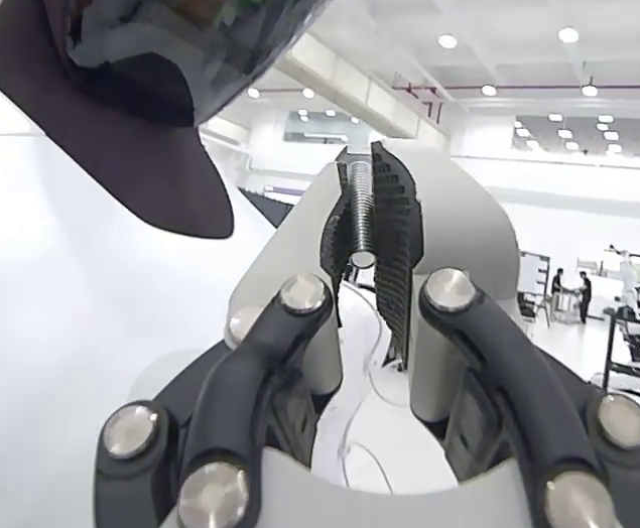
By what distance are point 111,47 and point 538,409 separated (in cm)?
25.8

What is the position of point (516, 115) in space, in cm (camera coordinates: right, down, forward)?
(304.8, -234.1, 723.6)

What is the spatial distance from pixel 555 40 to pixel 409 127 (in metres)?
2.578

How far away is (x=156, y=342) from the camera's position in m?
0.215

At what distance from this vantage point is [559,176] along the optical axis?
680.2cm

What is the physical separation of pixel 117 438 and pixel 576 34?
265.72 inches

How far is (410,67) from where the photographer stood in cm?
709.3

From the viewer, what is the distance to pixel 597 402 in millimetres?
73

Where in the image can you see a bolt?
[359, 211]

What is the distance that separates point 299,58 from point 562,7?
3361 mm

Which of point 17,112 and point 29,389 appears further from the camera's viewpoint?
point 17,112

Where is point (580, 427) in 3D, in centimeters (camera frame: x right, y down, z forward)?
(3.5, 2.3, 6.6)

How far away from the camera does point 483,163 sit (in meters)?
7.421

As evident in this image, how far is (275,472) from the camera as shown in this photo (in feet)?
0.227

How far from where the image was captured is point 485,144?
295.54 inches

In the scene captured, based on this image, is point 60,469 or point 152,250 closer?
point 60,469

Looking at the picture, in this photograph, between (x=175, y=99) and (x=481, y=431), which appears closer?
(x=481, y=431)

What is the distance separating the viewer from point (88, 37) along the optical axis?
240 millimetres
